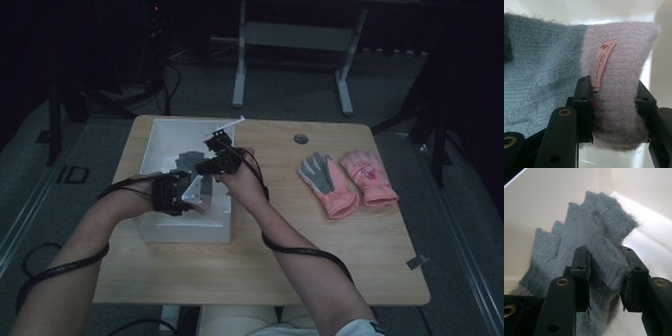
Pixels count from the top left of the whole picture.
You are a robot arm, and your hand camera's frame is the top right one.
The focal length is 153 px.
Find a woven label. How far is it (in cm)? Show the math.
Pixel: (602, 66)
Opposite edges: (592, 87), (609, 41)
Apparent size = √((609 - 592)² + (87 - 41)²) = 49 px
Real size ≈ 3.2 cm
Depth = focal length · real size / apparent size = 153 · 3.2 / 49 = 10.0 cm
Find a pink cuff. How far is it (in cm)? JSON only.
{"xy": [620, 87], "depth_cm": 8.5}
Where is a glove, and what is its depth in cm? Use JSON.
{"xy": [550, 80], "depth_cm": 12.2}
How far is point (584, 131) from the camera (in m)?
0.08
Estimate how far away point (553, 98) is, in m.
0.12
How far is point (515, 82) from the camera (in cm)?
11.4
